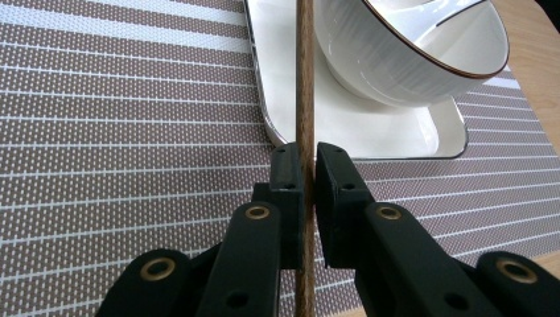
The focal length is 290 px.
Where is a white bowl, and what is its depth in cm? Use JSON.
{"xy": [403, 60], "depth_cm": 13.1}
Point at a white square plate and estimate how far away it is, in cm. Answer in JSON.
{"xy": [396, 135], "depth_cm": 19.4}
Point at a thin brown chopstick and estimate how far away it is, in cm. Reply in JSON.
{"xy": [304, 79], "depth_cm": 10.6}
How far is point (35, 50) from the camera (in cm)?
13.2
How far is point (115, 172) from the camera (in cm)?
12.4
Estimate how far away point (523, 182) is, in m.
0.232
